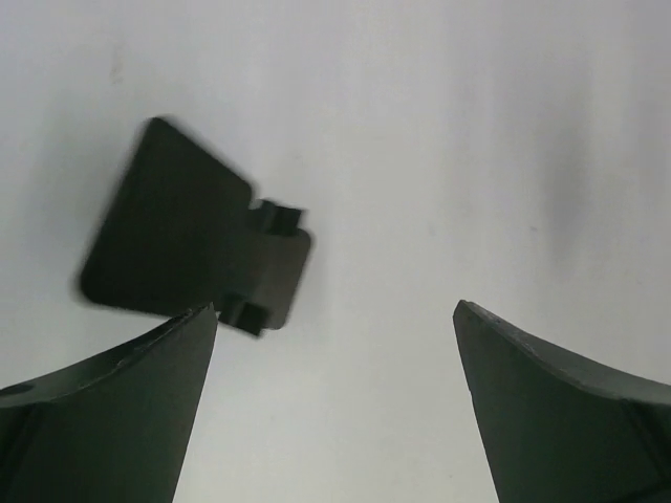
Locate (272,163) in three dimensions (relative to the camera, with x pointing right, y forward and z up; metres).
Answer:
(-0.046, 0.281, 0.062)

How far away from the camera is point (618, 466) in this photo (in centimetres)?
6.4

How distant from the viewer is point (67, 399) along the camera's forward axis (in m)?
0.07

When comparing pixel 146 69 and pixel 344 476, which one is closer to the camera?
pixel 146 69

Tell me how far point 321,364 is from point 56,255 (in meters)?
0.18

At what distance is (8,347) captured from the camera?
226 mm

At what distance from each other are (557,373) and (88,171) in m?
0.26

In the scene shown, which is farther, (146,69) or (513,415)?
(146,69)

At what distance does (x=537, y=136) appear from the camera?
0.37 metres

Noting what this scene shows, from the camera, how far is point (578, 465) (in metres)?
0.07

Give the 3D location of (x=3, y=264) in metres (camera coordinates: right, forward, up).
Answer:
(-0.188, 0.227, -0.005)

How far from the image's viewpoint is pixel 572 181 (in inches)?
14.92

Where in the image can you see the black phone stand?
(200, 246)

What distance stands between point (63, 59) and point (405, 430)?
1.101 ft

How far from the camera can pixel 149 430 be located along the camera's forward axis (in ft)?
0.32

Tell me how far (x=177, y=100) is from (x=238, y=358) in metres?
0.17

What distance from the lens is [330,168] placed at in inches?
11.66

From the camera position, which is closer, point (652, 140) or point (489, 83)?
point (489, 83)
